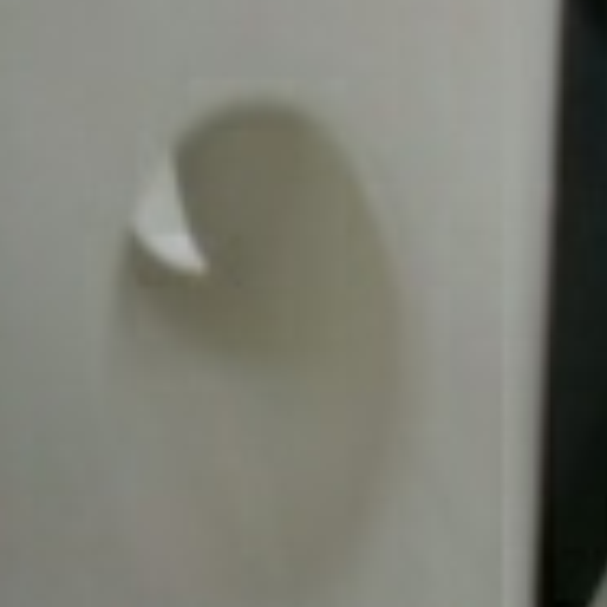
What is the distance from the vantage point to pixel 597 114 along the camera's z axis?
220mm

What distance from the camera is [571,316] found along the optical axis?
0.745 feet

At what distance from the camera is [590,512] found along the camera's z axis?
0.775 ft

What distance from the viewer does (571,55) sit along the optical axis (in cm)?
21.7

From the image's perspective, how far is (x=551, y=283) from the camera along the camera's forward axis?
22.5 cm

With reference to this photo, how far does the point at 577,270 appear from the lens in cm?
22.5

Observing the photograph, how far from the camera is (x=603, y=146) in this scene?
0.728ft
